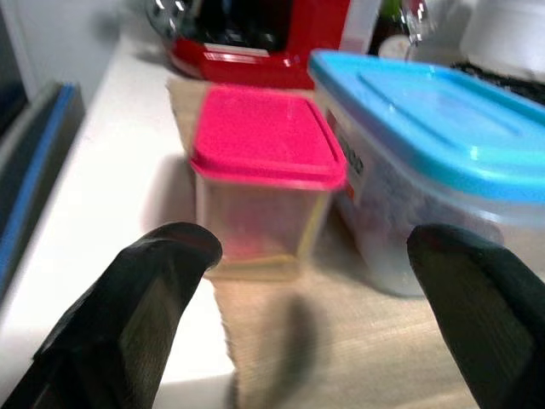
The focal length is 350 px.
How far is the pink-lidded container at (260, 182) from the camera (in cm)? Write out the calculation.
True span ≈ 5.9 cm
Endpoints: (197, 180), (343, 186)
Span in the image = √((343 − 197)² + (186 − 180)²) = 146 px
Depth = focal length × true span / span in the image = 350 × 5.9 / 146 = 14.1 cm
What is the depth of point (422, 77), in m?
0.251
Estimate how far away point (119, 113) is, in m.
0.311
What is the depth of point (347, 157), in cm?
19.0
